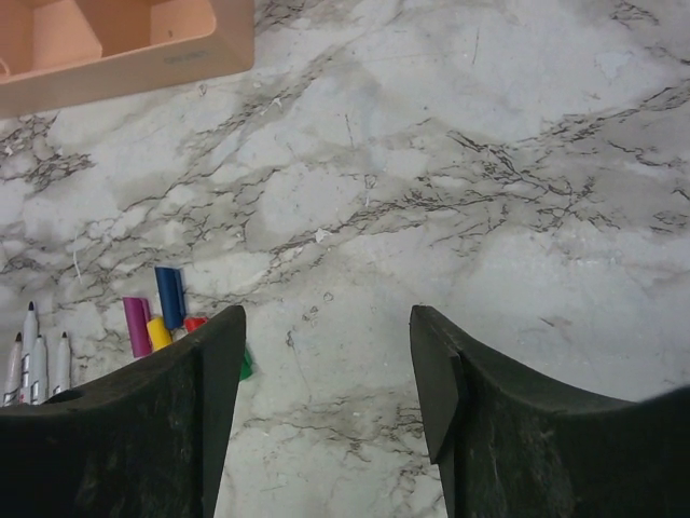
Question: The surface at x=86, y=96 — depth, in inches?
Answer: 12.0 in

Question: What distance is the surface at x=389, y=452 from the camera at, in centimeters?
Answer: 23.6 cm

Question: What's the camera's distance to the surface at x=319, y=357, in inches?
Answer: 9.9 in

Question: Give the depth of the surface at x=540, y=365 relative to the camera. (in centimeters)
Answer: 21.6 cm

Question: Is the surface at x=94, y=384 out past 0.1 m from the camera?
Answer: no

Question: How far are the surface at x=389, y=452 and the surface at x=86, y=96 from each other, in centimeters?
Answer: 31.7 cm

